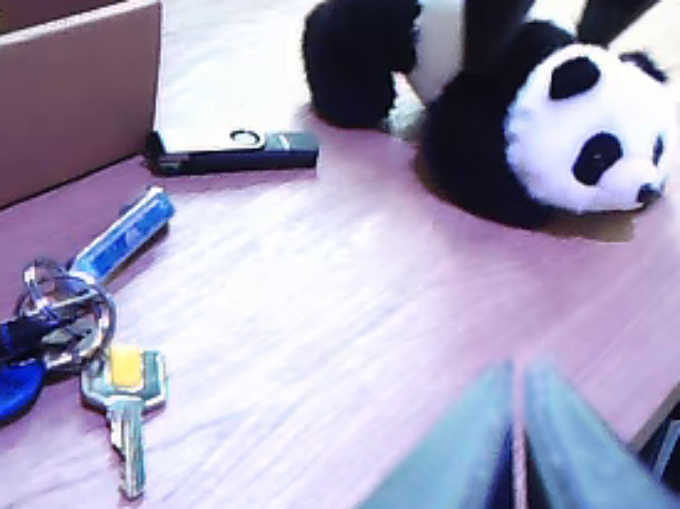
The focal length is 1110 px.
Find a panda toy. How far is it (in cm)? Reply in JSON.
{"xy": [565, 129], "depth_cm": 45.4}
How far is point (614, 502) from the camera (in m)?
0.095
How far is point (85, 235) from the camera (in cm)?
40.3
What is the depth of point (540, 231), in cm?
46.4
